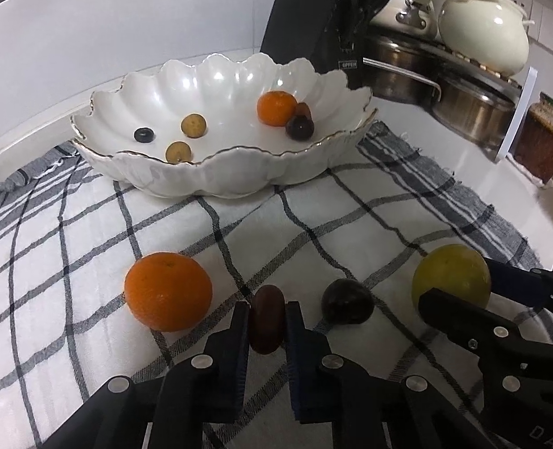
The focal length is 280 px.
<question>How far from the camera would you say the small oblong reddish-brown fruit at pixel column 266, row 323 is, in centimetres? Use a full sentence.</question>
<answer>In this image, the depth of the small oblong reddish-brown fruit at pixel column 266, row 323 is roughly 11.1 cm.</answer>
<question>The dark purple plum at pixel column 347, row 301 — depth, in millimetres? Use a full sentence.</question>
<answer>Along the camera's viewing axis, the dark purple plum at pixel column 347, row 301 is 138 mm out.</answer>
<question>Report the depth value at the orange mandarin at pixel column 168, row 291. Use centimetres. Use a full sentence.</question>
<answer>The z-distance from the camera to the orange mandarin at pixel column 168, row 291 is 12.1 cm.</answer>
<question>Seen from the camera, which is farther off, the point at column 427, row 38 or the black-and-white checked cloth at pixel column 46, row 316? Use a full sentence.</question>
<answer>Between the point at column 427, row 38 and the black-and-white checked cloth at pixel column 46, row 316, the one lying at greater depth is the point at column 427, row 38.</answer>
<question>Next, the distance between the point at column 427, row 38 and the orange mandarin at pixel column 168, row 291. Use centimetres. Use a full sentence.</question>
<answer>The estimated distance from the orange mandarin at pixel column 168, row 291 to the point at column 427, row 38 is 51.5 cm.</answer>
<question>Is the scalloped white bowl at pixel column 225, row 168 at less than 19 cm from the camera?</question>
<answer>yes</answer>
